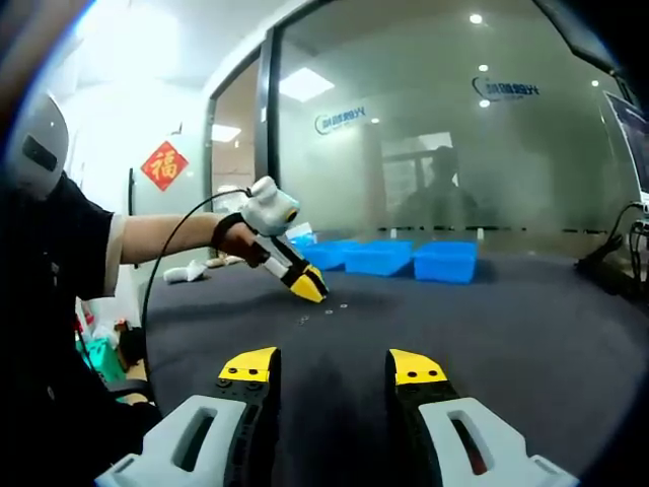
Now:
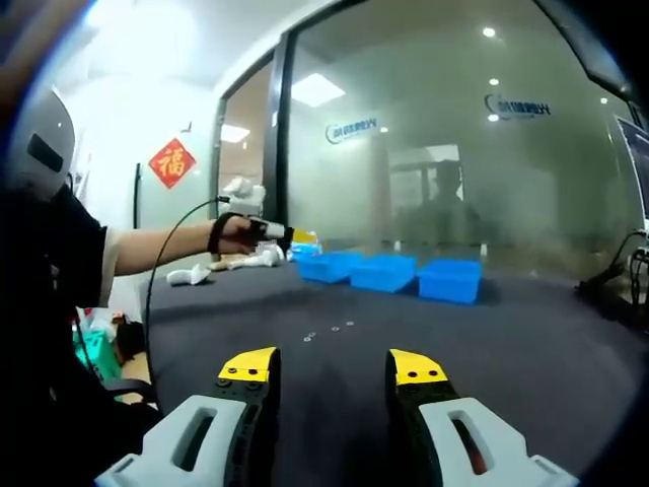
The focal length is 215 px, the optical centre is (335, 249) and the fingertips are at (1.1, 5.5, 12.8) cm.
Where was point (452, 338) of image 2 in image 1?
[449, 318]
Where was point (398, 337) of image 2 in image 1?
[394, 323]
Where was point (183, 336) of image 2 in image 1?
[181, 335]
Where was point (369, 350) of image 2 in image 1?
[367, 338]
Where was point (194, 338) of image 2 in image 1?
[192, 336]
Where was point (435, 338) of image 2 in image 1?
[433, 322]
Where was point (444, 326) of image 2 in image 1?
[441, 306]
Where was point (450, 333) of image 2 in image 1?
[447, 313]
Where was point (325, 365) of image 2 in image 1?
[323, 357]
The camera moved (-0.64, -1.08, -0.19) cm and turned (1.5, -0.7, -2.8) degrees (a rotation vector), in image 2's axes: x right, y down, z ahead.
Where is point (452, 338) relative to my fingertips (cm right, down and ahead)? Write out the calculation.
Same point in image 1: (449, 318)
Lens distortion: too large to triangulate
Estimated depth ≈ 22.5 cm
Right of the camera ≈ 14.8 cm
Down from the camera ≈ 11.1 cm
From the fingertips = (right, down, depth) - fingertips = (14.8, 11.1, 22.5) - (1.1, 5.5, 12.8) = (13.7, 5.6, 9.7) cm
Would closing now pinch that exact spot? no
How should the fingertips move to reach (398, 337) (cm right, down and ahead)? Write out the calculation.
Same point in image 1: (394, 323)
Lens distortion: small
Corrected for the turn = (394, 323) rotated by (-1.5, 0.7, 2.8) degrees = (394, 333)
Disparity in x = 394 - 398 = -4 px, too small to triangulate
Estimated depth ≈ 25.0 cm
Right of the camera ≈ 8.0 cm
Down from the camera ≈ 11.1 cm
From the fingertips = (right, down, depth) - fingertips = (8.0, 11.1, 25.0) - (1.1, 5.5, 12.8) = (6.9, 5.6, 12.2) cm
Would closing now pinch that exact spot? no
